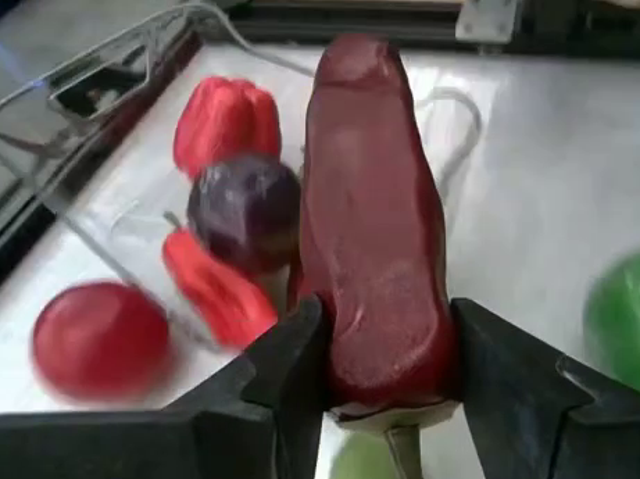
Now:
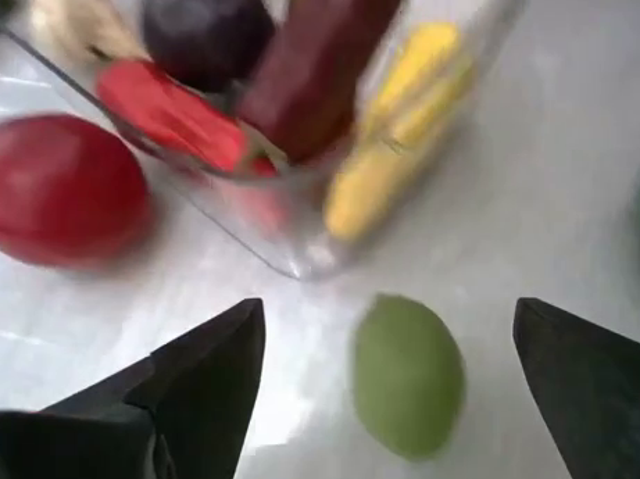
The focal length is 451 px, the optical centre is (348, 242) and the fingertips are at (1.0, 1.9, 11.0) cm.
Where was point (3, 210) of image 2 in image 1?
[61, 361]
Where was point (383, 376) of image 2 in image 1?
out of view
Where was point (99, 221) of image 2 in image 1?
[131, 366]
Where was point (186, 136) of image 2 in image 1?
[219, 295]
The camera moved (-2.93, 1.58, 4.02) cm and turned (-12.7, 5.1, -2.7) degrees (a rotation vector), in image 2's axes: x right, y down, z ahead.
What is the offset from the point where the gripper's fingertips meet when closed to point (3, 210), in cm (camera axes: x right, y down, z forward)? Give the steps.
In image 1: (61, 361)
Lens distortion: small
Without the rotation = (61, 361) rotated by (12.7, -5.1, 2.7) degrees = (8, 248)
Shift in y = 248 - 210 = 38 px
Pixels from centre = 248 - 242 = 6 px
Depth = (focal length · move down - pixels from centre · move ahead) / shift = (451 · 1.58 - 6 · 4.02) / 38 = (712.58 - 24.12) / 38 = 688.46 / 38 = 18.1 cm
Right of the camera ≈ -14.0 cm
Down from the camera ≈ -1.3 cm
From the fingertips = (right, down, depth) - fingertips = (-14.0, -1.3, 18.1) - (1.0, 1.9, 11.0) = (-15.0, -3.2, 7.1) cm
Between the fingers? no
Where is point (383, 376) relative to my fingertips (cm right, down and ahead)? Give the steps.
In image 1: out of view, so can't triangulate
Depth by eye ≈ 16.3 cm
Right of the camera = (x - centre x) · depth / focal length = (383 - 348) · 16.3 / 451 = 1.3 cm
Down from the camera = (y - centre y) · depth / focal length = (376 - 242) · 16.3 / 451 = 4.8 cm
From the fingertips = (right, down, depth) - fingertips = (1.3, 4.8, 16.3) - (1.0, 1.9, 11.0) = (0.3, 2.9, 5.3) cm
Between the fingers? no
